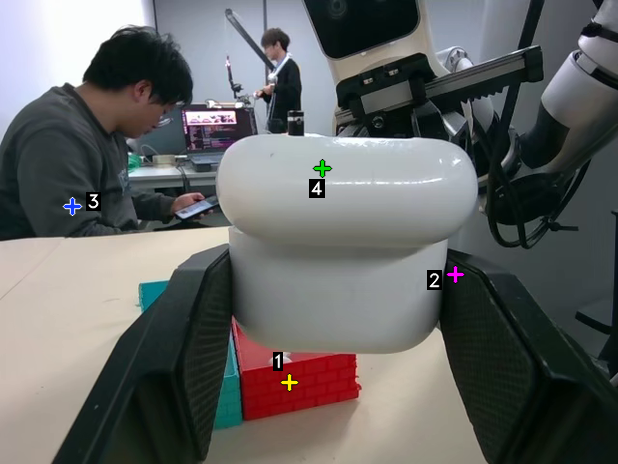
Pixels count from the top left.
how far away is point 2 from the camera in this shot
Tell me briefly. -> That's 8.5 cm.
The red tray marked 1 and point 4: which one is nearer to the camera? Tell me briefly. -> Point 4, it seems.
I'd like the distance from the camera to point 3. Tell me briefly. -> 82.3 cm, roughly.
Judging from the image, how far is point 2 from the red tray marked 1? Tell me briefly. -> They're about 22.2 cm apart.
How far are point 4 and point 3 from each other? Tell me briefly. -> Roughly 91.4 cm in a straight line.
